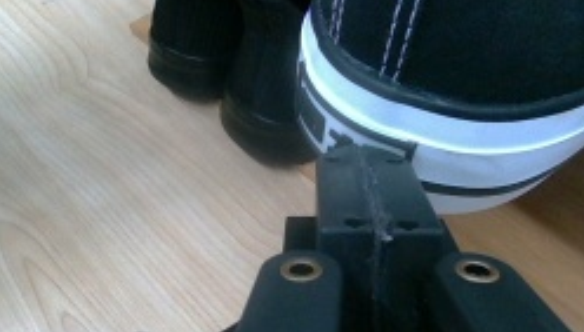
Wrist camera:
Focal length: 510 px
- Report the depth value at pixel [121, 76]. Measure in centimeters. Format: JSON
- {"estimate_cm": 43.1}
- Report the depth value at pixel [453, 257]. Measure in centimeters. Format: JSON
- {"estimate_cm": 7.5}
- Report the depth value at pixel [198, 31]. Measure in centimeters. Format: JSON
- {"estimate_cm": 35.4}
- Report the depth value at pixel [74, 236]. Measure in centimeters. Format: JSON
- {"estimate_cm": 34.4}
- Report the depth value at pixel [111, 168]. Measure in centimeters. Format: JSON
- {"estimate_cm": 37.5}
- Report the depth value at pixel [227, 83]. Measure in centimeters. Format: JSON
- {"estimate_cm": 34.4}
